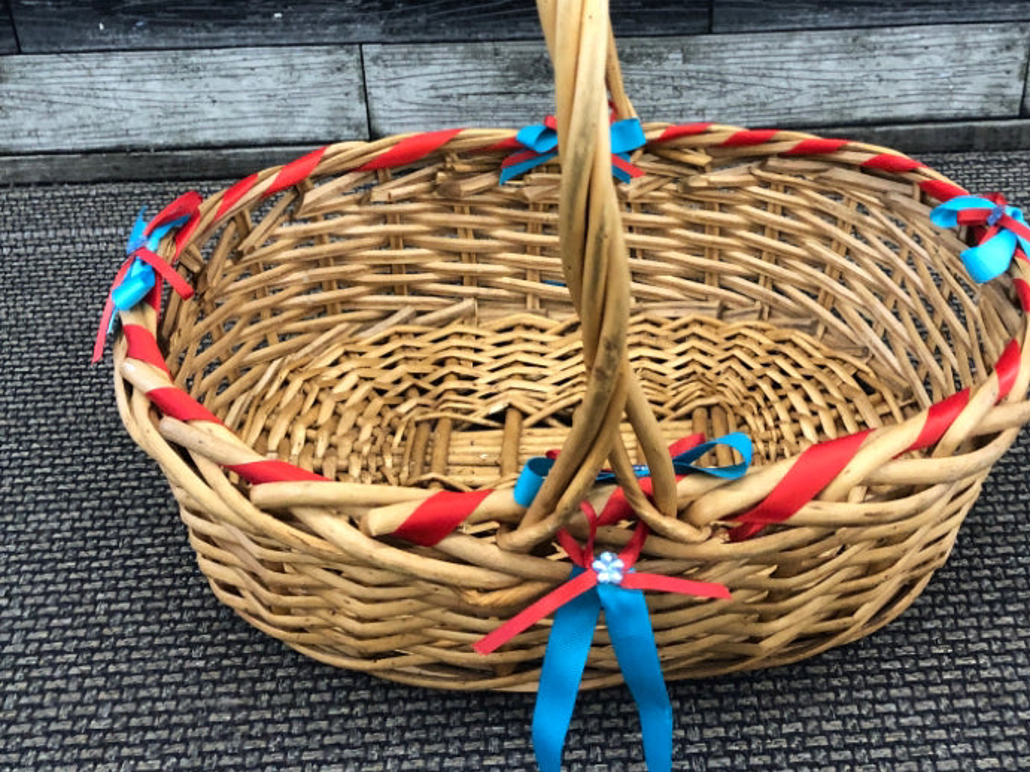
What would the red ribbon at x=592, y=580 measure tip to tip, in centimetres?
9.5 cm

